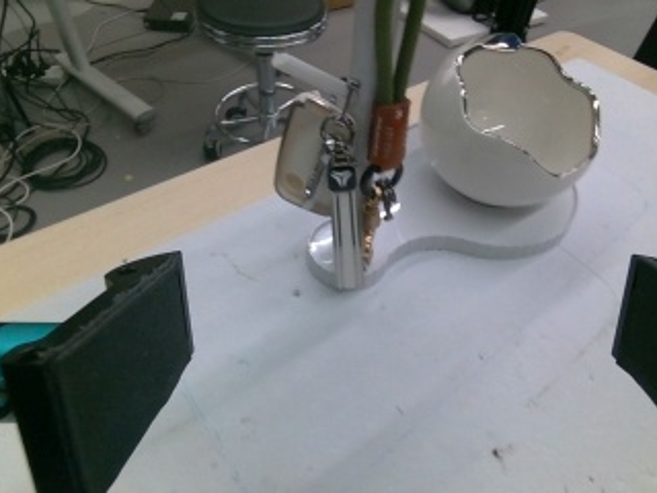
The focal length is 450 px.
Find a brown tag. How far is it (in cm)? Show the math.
Position in the image: (389, 134)
Endpoints: (385, 169), (391, 106)
Span in pixels = √((391 − 385)² + (169 − 106)²) = 63 px
Actual span ≈ 3.3 cm
Depth = focal length × actual span ÷ span in pixels = 450 × 3.3 ÷ 63 = 23.6 cm
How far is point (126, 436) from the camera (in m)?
0.068
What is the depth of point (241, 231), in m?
0.337
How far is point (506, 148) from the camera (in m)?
0.288
